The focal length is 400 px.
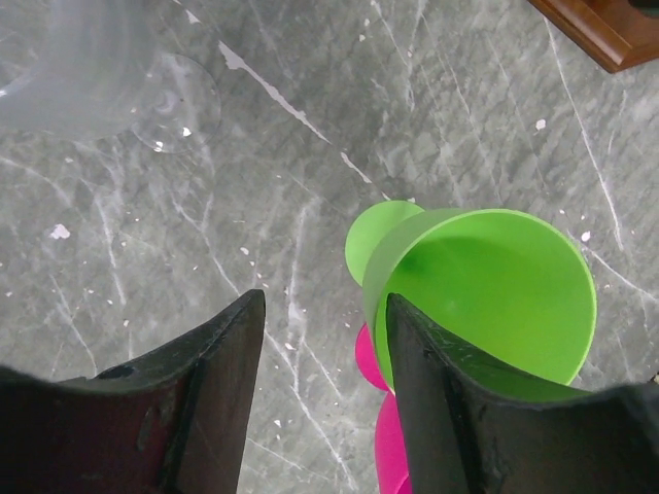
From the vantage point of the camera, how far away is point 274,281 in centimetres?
30.6

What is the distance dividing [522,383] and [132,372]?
72 mm

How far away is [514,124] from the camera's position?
11.56 inches

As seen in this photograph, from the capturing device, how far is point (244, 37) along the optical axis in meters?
0.276

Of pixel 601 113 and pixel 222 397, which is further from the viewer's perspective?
pixel 601 113

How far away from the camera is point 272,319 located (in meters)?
0.312

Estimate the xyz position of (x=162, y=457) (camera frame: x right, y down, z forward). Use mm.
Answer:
(-26, 33, 62)

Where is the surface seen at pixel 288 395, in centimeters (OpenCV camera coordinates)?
(-3.2, 11.7, 32.3)

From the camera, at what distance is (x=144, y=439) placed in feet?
0.184

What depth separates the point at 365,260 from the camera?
12.01 inches

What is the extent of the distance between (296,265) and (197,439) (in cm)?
23.2

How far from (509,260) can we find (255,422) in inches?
9.55

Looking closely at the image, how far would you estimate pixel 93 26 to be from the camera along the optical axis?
0.409 feet

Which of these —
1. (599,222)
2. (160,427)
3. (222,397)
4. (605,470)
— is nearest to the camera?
(605,470)

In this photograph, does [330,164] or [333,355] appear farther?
[333,355]

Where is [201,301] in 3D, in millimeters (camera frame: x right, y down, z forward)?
(-97, 39, 306)

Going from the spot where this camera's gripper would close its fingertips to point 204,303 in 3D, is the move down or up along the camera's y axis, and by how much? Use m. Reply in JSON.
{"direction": "down", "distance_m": 0.022}

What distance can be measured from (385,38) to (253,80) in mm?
97

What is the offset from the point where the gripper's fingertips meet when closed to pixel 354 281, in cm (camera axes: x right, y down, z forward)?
(1.9, 0.6, 16.0)

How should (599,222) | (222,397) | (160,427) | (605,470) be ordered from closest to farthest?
(605,470) < (160,427) < (222,397) < (599,222)

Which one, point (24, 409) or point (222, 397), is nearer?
point (24, 409)

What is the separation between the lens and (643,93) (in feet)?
0.964

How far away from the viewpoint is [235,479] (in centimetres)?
10.7

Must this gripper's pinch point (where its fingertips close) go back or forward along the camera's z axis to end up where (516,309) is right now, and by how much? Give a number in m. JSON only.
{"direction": "forward", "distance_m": 0.032}

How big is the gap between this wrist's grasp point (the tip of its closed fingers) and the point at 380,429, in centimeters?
8.6

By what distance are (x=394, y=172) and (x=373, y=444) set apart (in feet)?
0.730

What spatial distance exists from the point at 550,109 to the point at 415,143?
103mm
